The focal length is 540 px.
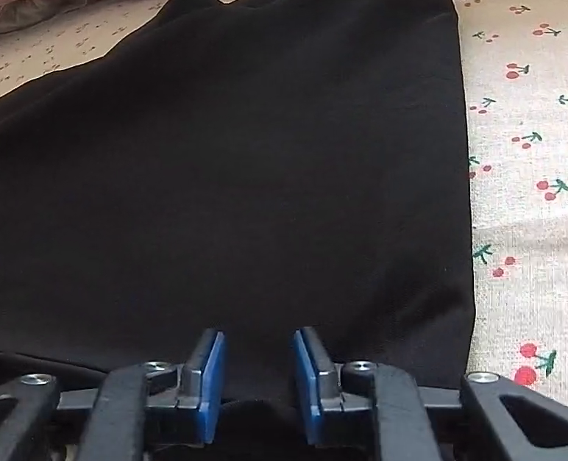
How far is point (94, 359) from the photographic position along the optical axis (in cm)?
16.9

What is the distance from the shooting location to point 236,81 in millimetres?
278

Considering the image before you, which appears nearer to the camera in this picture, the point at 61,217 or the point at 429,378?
the point at 429,378

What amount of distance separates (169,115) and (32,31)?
410mm

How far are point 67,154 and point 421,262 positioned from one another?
0.671 ft

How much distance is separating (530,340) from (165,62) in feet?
0.80

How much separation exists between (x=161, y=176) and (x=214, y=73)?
76mm

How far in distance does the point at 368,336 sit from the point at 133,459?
0.09 meters

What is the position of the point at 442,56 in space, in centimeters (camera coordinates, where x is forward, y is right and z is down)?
(24.3, 7.6, -8.2)

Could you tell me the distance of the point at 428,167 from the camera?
198mm

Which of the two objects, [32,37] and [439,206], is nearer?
[439,206]

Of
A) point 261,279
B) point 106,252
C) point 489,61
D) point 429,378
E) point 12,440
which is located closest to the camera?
point 12,440

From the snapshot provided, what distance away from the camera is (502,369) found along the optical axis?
0.456 feet

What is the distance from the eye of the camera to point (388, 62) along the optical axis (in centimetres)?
25.1

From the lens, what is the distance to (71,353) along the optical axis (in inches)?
6.84

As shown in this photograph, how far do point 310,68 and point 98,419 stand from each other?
22.3 cm

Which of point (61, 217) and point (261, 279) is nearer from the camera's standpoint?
point (261, 279)

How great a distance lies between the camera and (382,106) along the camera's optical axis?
9.11 inches

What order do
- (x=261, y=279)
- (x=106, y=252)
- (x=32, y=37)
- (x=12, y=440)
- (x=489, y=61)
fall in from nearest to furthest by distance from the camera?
(x=12, y=440)
(x=261, y=279)
(x=106, y=252)
(x=489, y=61)
(x=32, y=37)

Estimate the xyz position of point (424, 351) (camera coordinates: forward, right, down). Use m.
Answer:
(0.141, 0.038, 0.033)

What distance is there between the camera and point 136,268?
0.652 feet

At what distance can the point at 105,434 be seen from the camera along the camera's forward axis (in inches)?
2.86

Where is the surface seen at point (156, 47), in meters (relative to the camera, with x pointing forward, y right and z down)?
(0.304, -0.075, -0.108)
